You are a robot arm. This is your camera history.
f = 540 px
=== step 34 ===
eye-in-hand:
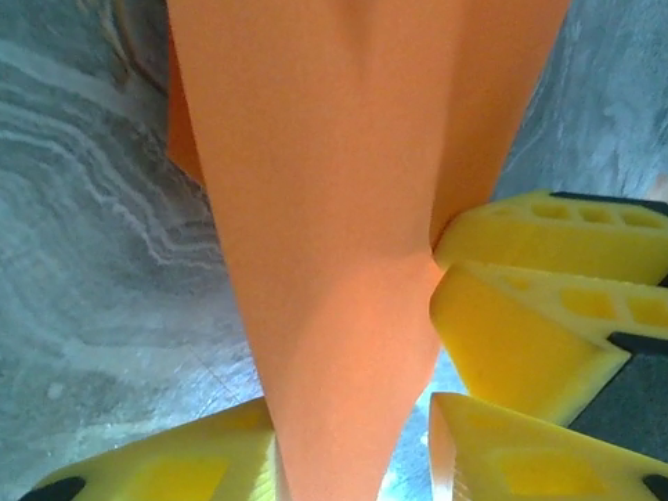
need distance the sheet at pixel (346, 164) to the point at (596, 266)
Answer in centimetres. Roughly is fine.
That's roughly 8 centimeters.
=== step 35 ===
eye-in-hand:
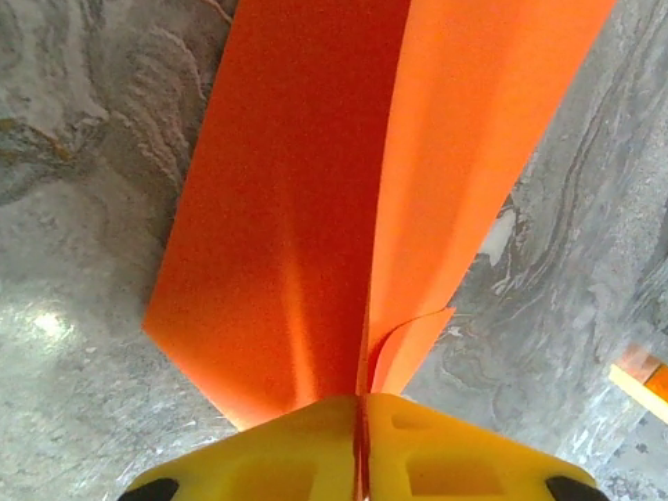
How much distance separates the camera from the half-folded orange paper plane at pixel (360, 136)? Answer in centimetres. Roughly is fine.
Approximately 9 centimeters.
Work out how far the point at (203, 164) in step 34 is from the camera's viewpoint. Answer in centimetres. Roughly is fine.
Depth: 7 centimeters.
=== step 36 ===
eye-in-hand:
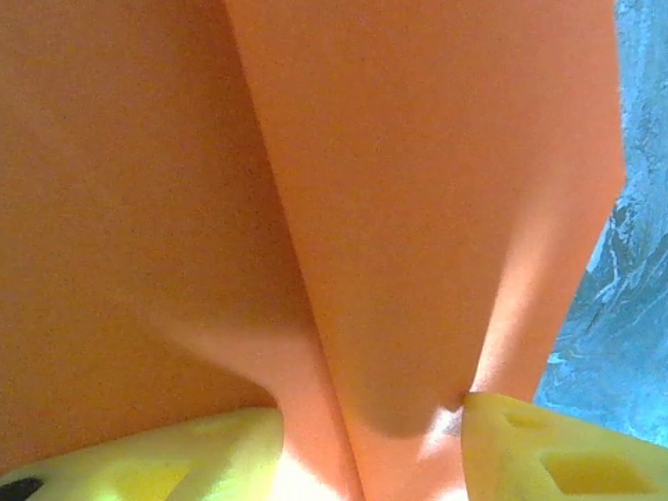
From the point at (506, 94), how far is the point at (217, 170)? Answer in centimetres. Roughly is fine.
They're about 4 centimeters apart.
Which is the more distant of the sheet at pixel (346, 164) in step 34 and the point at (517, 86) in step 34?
The point at (517, 86) in step 34 sits farther back.
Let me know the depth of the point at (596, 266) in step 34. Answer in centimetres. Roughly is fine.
It's about 14 centimeters away.
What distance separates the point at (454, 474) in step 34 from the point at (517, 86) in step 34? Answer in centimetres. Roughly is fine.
Roughly 9 centimeters in a straight line.
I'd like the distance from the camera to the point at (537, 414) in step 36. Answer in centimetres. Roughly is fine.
The point at (537, 414) in step 36 sits about 8 centimeters away.
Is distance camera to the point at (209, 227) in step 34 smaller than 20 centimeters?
yes
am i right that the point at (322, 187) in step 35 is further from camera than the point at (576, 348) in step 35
no
